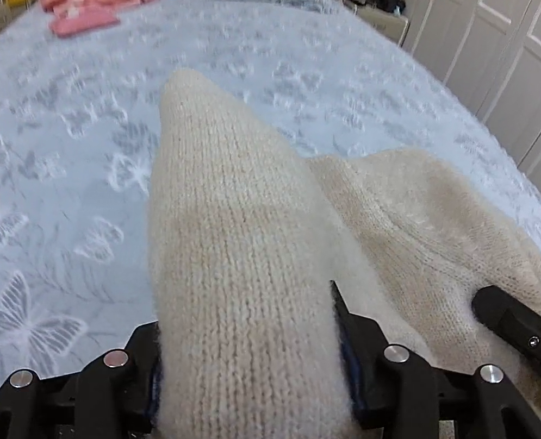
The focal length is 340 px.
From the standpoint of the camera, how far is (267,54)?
2.983 ft

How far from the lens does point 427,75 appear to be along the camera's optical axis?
1101mm

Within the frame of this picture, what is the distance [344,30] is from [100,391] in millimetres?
1509

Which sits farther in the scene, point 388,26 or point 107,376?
point 388,26

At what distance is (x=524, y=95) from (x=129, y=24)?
1.773 metres

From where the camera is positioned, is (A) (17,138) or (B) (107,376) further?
(A) (17,138)

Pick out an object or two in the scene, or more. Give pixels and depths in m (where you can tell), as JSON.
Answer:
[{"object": "bed", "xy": [38, 157], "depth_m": 0.489}, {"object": "cream knitted sweater", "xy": [244, 233]}]

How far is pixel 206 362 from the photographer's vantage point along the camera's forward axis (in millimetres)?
77

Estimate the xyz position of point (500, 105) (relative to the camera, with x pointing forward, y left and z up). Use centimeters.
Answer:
(138.1, -122.0, 58.3)

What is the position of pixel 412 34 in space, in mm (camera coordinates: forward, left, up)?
(1927, -1013, 1275)

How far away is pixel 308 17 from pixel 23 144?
125.7 cm

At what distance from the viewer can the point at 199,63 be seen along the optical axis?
798 millimetres

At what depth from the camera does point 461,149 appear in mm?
782

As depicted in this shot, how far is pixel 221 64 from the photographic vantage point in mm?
811

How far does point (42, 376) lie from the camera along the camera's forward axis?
288 millimetres

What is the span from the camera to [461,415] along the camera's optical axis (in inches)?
2.73

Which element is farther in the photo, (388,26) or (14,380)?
(388,26)

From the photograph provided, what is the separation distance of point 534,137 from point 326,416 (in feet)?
5.751
